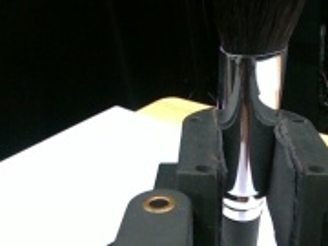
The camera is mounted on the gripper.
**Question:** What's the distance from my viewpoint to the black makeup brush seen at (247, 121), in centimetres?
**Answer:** 8.6 centimetres

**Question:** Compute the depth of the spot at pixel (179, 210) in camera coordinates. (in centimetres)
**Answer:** 6.6 centimetres

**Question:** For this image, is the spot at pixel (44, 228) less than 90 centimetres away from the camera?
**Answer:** Yes

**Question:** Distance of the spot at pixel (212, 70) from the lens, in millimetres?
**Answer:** 1519 millimetres

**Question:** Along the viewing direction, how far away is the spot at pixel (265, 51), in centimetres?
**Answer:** 7.9 centimetres

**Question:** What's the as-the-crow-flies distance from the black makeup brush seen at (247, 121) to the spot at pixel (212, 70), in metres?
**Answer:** 1.457 metres

